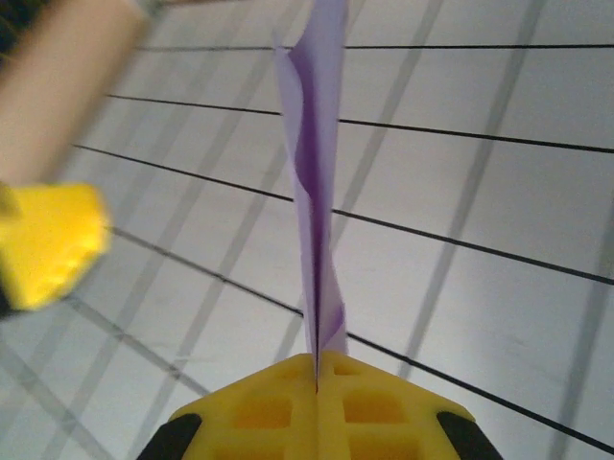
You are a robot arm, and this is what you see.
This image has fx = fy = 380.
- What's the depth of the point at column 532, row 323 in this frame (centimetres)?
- Approx. 26 centimetres.
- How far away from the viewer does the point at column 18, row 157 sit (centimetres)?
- Approx. 62 centimetres.
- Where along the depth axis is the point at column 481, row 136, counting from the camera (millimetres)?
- Approx. 328 millimetres.
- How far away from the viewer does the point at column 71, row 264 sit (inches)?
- Approx. 7 inches.
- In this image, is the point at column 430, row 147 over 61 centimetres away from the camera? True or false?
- False.
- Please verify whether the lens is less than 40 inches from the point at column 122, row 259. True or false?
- True.
